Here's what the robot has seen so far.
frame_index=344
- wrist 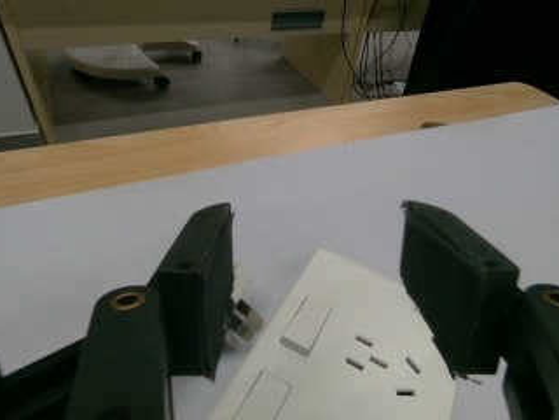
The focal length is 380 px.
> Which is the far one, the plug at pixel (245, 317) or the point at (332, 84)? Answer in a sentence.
Ranking the plug at pixel (245, 317) and the point at (332, 84) by depth, the farther comes out as the point at (332, 84).
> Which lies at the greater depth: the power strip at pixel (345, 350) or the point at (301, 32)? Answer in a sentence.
Of the power strip at pixel (345, 350) and the point at (301, 32), the camera is farther from the point at (301, 32).
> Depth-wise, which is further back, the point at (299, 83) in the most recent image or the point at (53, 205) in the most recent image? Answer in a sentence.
Measured from the camera, the farther of the point at (299, 83) in the most recent image and the point at (53, 205) in the most recent image is the point at (299, 83) in the most recent image.
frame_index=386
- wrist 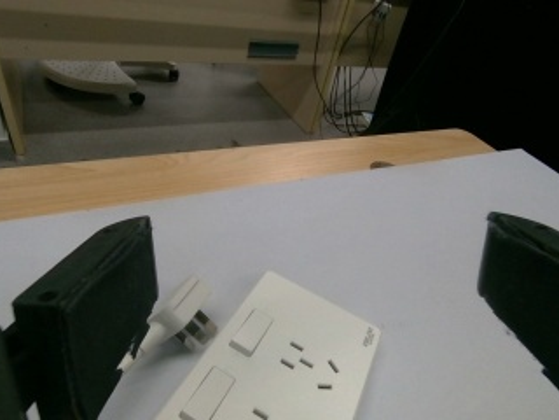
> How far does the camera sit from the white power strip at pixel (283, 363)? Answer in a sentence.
The distance between the lens and the white power strip at pixel (283, 363) is 210 millimetres.
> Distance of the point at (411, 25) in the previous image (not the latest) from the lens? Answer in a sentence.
The camera is separated from the point at (411, 25) in the previous image (not the latest) by 1584 millimetres.
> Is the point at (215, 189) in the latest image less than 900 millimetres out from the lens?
yep
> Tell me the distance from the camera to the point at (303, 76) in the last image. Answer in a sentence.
Along the camera's viewing axis, the point at (303, 76) in the last image is 1772 millimetres out.
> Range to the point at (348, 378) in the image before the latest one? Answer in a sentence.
The range from the camera to the point at (348, 378) in the image before the latest one is 161 millimetres.
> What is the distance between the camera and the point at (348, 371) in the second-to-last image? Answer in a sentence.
From the lens, the point at (348, 371) in the second-to-last image is about 163 millimetres away.
